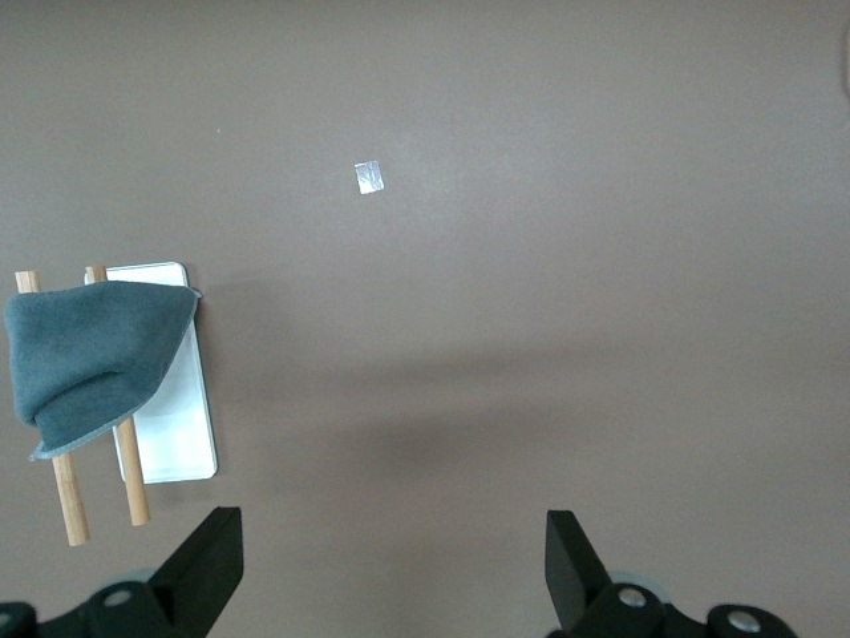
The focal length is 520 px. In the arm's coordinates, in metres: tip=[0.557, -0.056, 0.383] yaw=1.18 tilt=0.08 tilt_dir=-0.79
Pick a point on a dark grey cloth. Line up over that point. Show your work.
Dark grey cloth: pixel (88, 352)
Where the gripper would land: (431, 322)
Gap right in the image ≈ -0.283 m
Gap up in the image ≈ 0.002 m
Image right, in the arm's axes = (cos(yaw), sin(yaw)) = (cos(1.18), sin(1.18)) = (0.381, 0.925)
Image up, in the arm's axes = (-sin(yaw), cos(yaw)) = (-0.925, 0.381)
Move = gap right × image right + gap up × image up = -0.283 × (0.381, 0.925) + 0.002 × (-0.925, 0.381) = (-0.110, -0.261) m
Target = tip + move = (0.557, -0.056) + (-0.110, -0.261) = (0.447, -0.317) m
Length of the move = √((-0.110)² + (-0.261)²) = 0.283 m
Lined up to begin with (within 0.02 m)? 0.283 ≥ 0.02, so no
